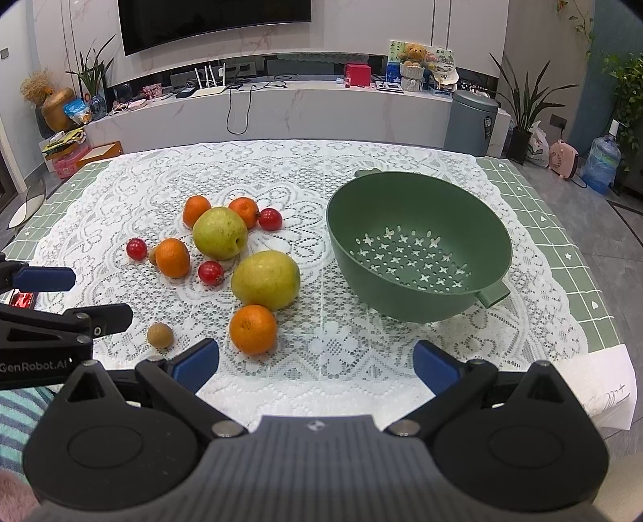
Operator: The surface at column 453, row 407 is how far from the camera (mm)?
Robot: 63 mm.
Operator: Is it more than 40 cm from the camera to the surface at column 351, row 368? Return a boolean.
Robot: False
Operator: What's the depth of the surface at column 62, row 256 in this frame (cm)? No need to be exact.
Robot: 38 cm.
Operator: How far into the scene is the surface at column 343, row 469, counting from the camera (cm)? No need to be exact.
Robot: 4 cm.
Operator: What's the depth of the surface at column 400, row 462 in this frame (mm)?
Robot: 44 mm.
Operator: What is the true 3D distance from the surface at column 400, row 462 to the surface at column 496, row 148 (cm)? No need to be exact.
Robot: 195 cm.
